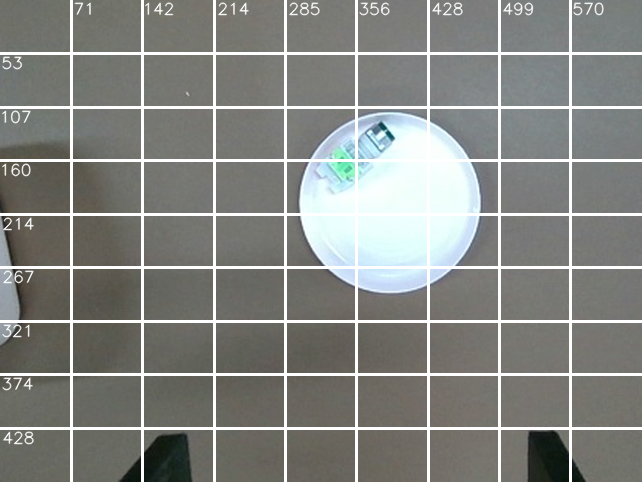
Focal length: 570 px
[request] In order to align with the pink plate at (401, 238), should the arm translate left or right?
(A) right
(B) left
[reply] A
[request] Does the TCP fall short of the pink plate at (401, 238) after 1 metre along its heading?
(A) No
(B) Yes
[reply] A
